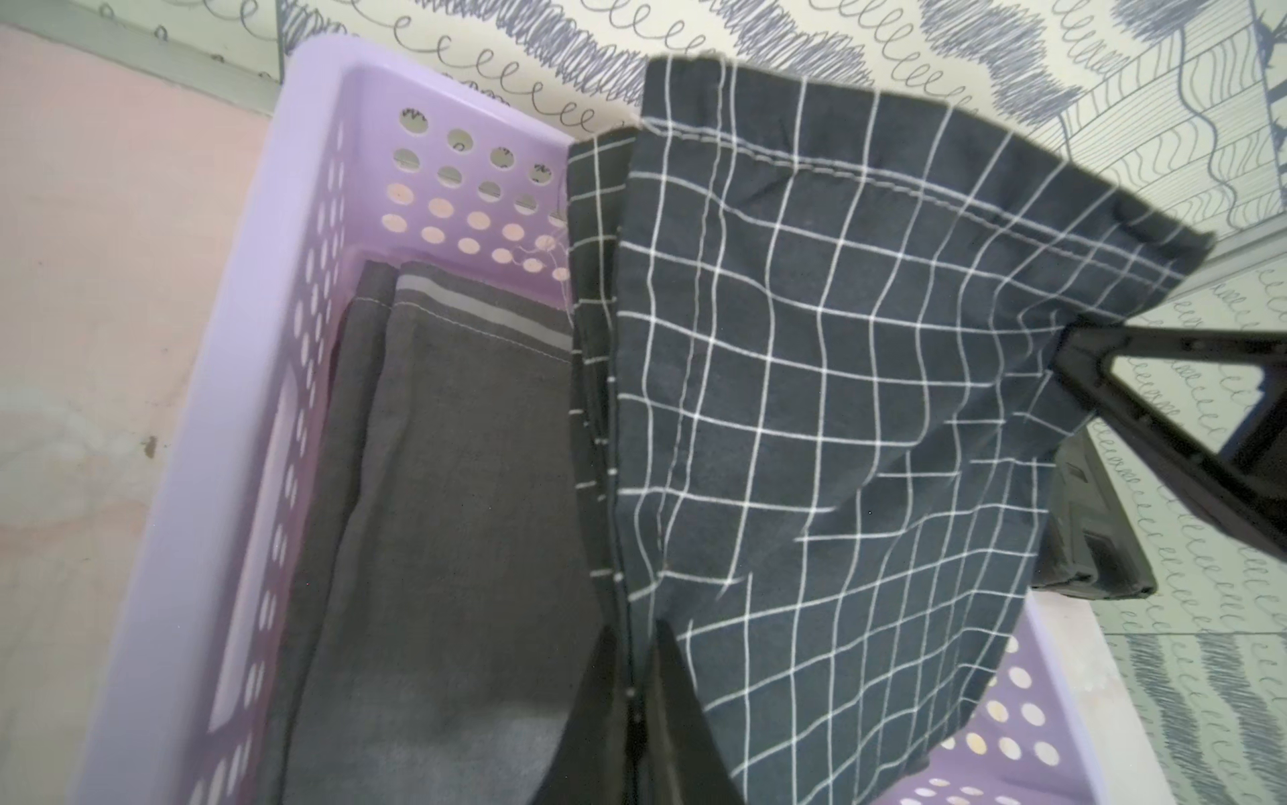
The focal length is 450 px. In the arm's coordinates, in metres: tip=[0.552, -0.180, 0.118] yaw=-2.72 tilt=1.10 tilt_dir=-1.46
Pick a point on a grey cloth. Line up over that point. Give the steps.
Grey cloth: pixel (432, 524)
Spot straight below the gripper: (532, 660)
Gap right in the picture ≈ -0.037 m
Gap up in the picture ≈ 0.034 m
Picture right, in the arm's axes = (cos(yaw), sin(yaw)) = (cos(-2.72), sin(-2.72)) = (-0.912, -0.409)
Picture up, in the arm's axes = (-sin(yaw), cos(yaw)) = (0.409, -0.912)
Move = gap right × picture right + gap up × picture up = -0.037 × (-0.912, -0.409) + 0.034 × (0.409, -0.912) = (0.048, -0.016) m
Target = tip + move = (0.552, -0.180) + (0.048, -0.016) = (0.600, -0.196) m
Distance to move = √(0.048² + (-0.016)²) = 0.051 m
Lined up before the move (within 0.02 m)? 0.051 ≥ 0.02, so no
